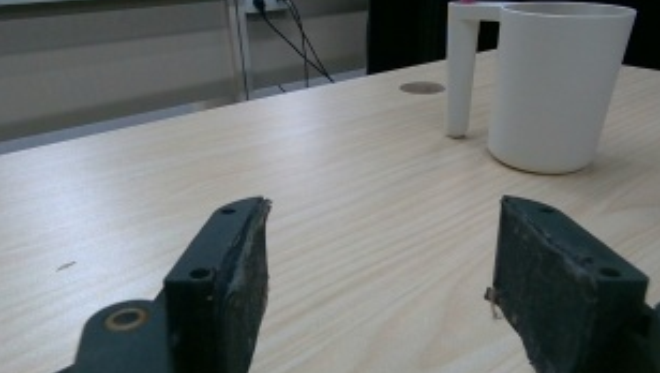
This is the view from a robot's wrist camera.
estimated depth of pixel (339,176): 12 inches.
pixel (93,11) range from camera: 52 inches.
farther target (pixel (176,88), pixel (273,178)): Pixel (176,88).
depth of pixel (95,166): 13 inches.
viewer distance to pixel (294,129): 16 inches.
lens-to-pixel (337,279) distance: 8 inches.
